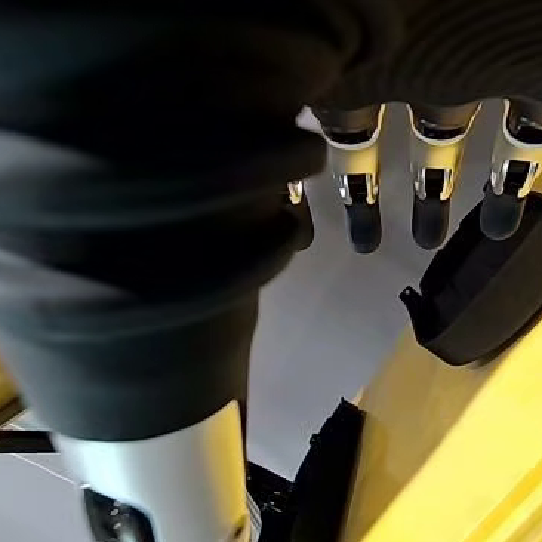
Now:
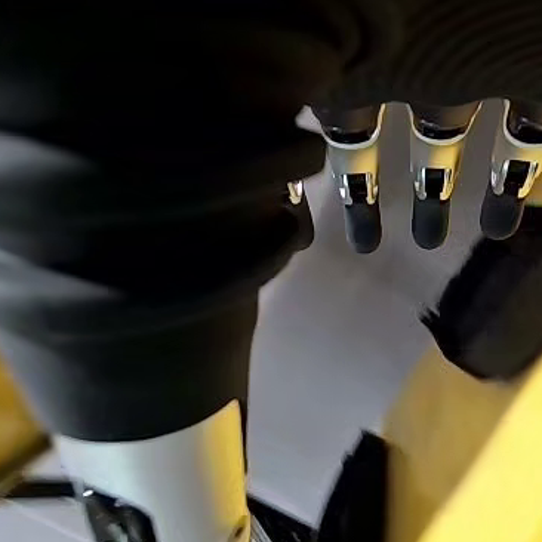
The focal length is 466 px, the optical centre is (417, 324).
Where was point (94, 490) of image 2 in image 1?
on the gripper
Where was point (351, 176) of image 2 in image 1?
on the gripper
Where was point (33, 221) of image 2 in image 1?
on the gripper
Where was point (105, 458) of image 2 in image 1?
on the gripper
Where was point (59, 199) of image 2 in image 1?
on the gripper
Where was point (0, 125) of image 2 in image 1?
on the gripper
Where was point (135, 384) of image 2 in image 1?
on the gripper
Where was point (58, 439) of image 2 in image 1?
on the gripper
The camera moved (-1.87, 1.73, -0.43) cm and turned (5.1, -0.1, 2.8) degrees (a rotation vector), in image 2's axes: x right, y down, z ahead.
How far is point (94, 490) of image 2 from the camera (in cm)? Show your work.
Same point in image 1: it moves with the camera, so can't triangulate
Estimated depth ≈ 6.8 cm
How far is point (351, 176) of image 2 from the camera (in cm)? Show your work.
Same point in image 1: it moves with the camera, so can't triangulate
Estimated depth ≈ 16.7 cm
